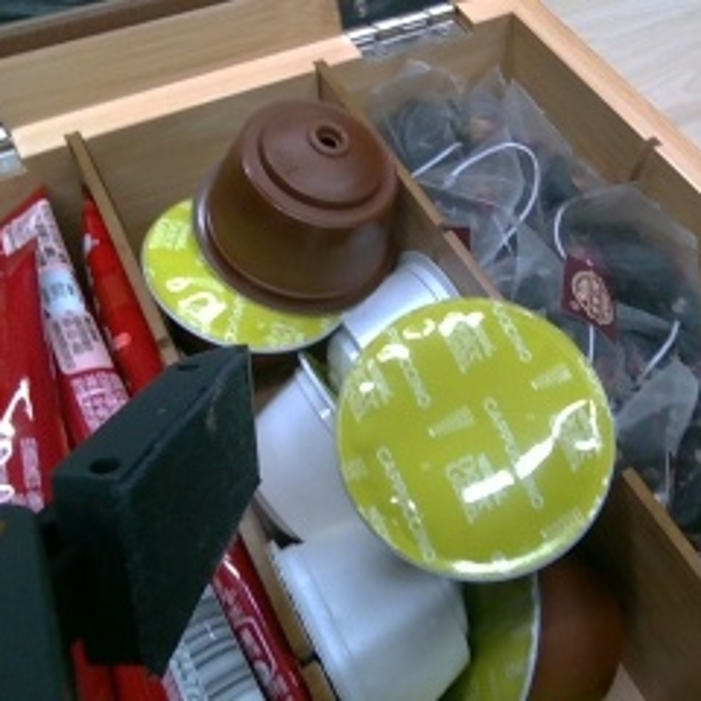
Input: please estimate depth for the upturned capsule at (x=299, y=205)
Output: 14.1 centimeters
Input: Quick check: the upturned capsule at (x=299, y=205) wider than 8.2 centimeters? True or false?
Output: false
